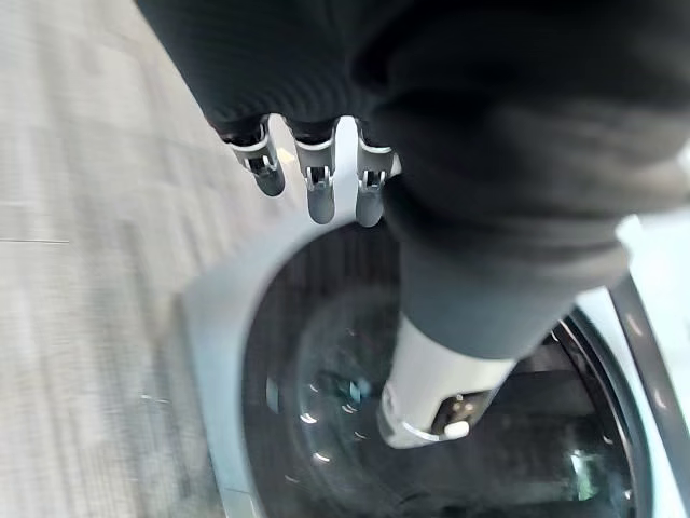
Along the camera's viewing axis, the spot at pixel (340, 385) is 439 mm out.
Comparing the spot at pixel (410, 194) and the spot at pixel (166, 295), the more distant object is the spot at pixel (166, 295).
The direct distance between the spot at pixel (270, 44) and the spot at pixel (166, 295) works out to 633 mm.
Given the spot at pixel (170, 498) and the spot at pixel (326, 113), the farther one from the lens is the spot at pixel (170, 498).
